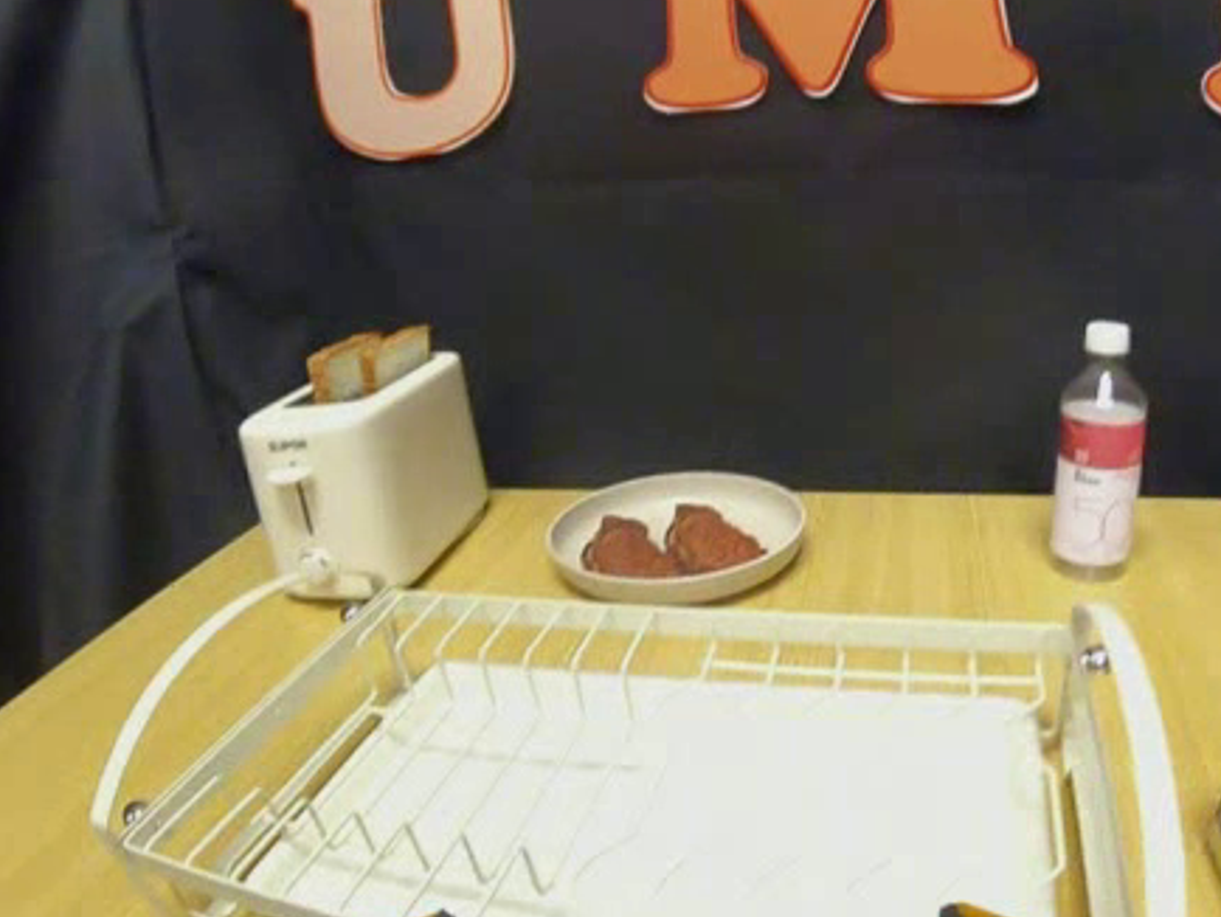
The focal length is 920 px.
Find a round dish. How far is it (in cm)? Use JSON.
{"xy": [746, 499], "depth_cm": 72.6}
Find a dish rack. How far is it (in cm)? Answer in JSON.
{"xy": [699, 794], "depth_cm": 40.5}
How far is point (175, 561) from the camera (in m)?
0.926
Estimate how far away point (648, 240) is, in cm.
77.9
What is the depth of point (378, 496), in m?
0.609
